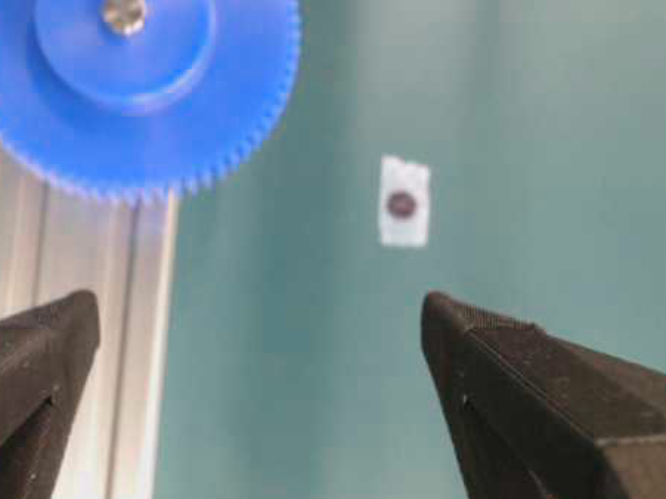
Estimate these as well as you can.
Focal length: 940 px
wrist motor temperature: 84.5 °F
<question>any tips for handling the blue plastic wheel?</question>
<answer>Avoid damaging its rim</answer>
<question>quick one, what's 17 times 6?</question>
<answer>17 times 6 is 102.</answer>
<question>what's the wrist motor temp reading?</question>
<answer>The wrist motor is reading 84.5 °F.</answer>
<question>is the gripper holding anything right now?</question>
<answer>No, nothing between the fingers</answer>
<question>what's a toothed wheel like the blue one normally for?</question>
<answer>Transmitting rotation</answer>
<question>camera distance: the point at (x=225, y=183) less than the shaft @ (x=121, y=11)? Reply YES or NO.</question>
<answer>NO</answer>
